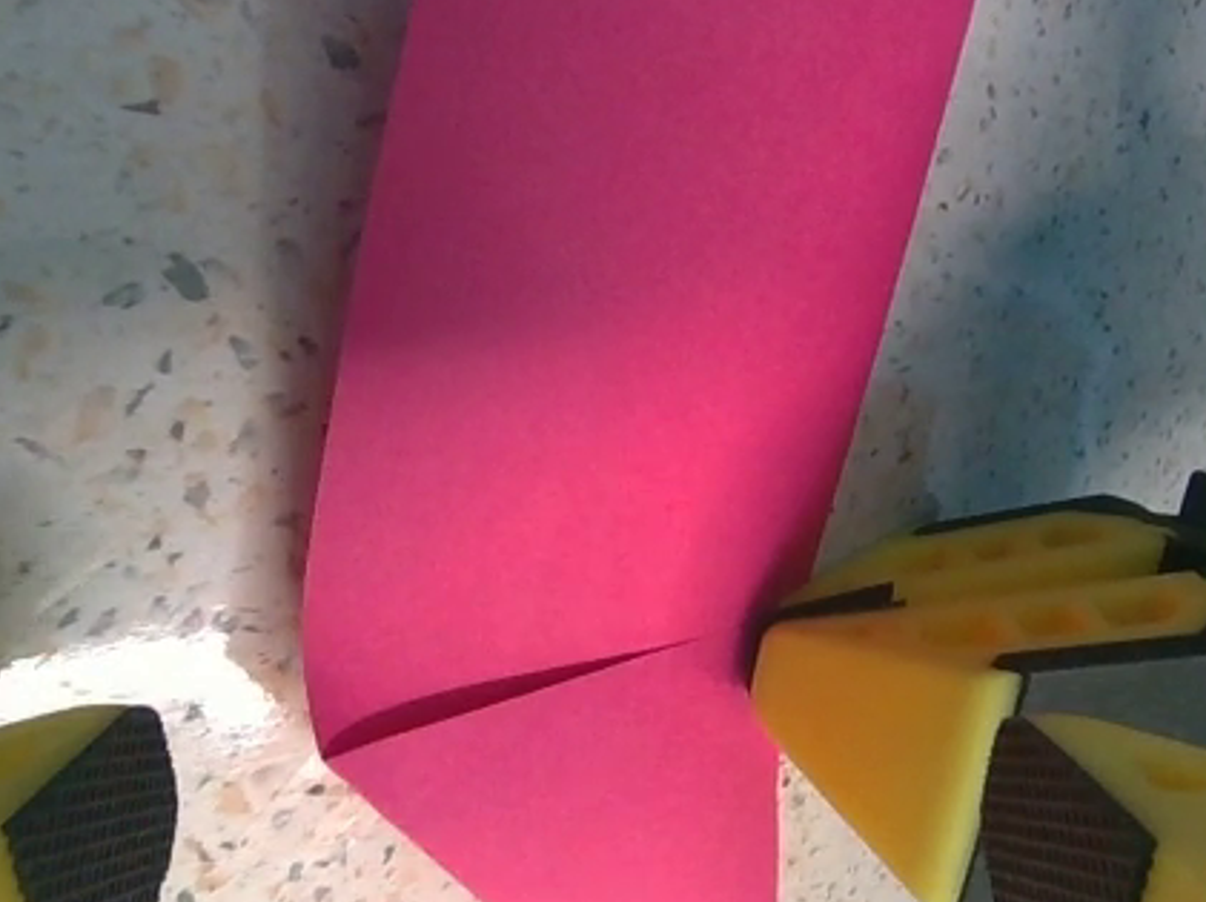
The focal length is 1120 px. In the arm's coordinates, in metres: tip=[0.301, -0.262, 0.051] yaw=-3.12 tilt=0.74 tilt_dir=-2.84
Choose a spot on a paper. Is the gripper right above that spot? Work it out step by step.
Paper: at (680, 61)
Spot straight below the gripper: (352, 597)
Gap right in the picture: about 0.044 m
Gap up in the picture: about 0.055 m
Picture right, in the arm's axes = (cos(yaw), sin(yaw)) = (cos(-3.12), sin(-3.12)) = (-1.000, -0.022)
Picture up, in the arm's axes = (-sin(yaw), cos(yaw)) = (0.022, -1.000)
Move = gap right * picture right + gap up * picture up = 0.044 * (-1.000, -0.022) + 0.055 * (0.022, -1.000) = (-0.043, -0.056) m
Goal = tip + move = (0.301, -0.262) + (-0.043, -0.056) = (0.258, -0.318) m
Distance to move = sqrt((-0.043)^2 + (-0.056)^2) = 0.071 m
Lined up (within 0.02 m)? 0.071 >= 0.02, so no
